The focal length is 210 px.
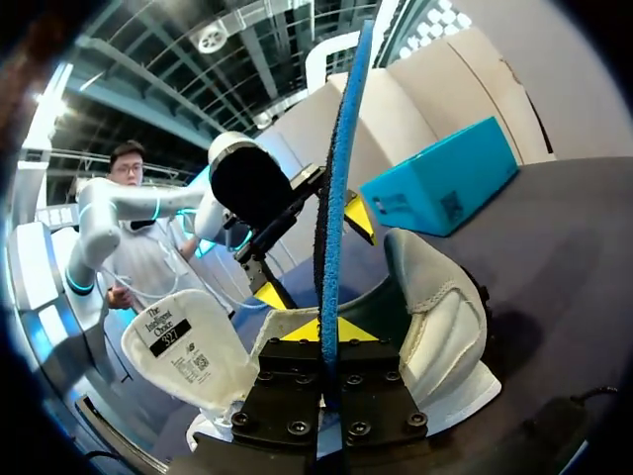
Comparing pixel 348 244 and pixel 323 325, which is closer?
pixel 323 325

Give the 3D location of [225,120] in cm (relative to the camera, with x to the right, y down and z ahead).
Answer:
(-319.2, -373.4, 491.9)

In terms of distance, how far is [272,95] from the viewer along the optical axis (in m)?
4.98

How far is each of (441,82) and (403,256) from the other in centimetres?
228.9

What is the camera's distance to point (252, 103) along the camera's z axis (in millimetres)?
4965

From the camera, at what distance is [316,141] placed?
5.555 feet

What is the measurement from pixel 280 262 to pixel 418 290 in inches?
83.57

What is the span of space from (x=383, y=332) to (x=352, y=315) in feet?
0.08

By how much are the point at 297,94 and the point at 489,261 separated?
264.31 inches

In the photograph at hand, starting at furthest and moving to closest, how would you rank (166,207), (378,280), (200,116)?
(200,116) > (166,207) > (378,280)

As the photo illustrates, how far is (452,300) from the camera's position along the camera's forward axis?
8.3cm

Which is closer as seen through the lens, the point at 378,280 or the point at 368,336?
the point at 368,336

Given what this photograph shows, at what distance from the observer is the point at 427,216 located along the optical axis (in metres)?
0.34

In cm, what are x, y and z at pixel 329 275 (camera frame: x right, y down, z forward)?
(0.0, 1.1, 7.2)

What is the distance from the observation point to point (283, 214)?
0.22 metres

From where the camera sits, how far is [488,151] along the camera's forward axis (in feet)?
0.99

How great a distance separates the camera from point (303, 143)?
1743mm

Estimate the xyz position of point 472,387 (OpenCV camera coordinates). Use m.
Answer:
(0.086, 0.087, 0.081)

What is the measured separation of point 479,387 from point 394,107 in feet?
6.81

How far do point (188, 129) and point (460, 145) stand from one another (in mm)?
6402

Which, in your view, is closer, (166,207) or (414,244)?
(414,244)

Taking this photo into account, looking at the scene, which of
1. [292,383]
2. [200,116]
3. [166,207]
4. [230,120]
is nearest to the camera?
[292,383]

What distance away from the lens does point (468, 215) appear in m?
0.31
